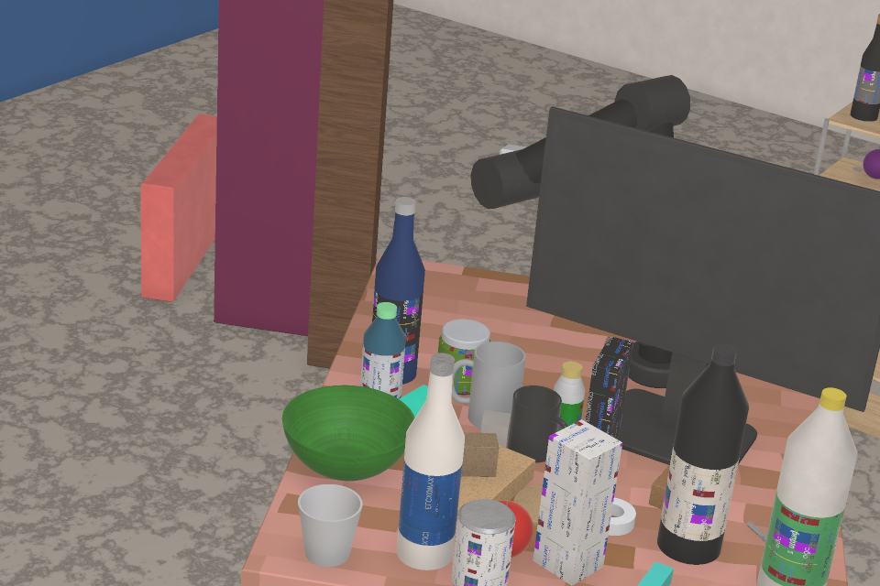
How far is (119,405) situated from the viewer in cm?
362.3

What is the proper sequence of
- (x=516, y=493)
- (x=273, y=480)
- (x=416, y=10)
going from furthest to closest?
(x=416, y=10), (x=273, y=480), (x=516, y=493)

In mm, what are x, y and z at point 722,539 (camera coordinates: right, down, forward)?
(385, 336, 2212)

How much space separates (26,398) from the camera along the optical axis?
3616 mm

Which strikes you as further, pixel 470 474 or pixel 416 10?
pixel 416 10

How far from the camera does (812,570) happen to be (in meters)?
2.089

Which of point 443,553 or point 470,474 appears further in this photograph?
point 470,474

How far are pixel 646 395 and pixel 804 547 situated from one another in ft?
1.772

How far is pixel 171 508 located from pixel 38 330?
2.637 feet

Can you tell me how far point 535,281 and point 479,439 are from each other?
1.066 feet

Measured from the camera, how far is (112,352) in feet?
12.536

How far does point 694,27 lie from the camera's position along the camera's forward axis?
18.509 ft

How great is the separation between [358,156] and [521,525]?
1578 millimetres

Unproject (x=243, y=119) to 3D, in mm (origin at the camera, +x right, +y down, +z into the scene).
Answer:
(-451, -398, 3724)

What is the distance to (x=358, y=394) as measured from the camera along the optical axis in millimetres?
2398

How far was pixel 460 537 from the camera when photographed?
6.795ft

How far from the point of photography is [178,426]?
3566 millimetres
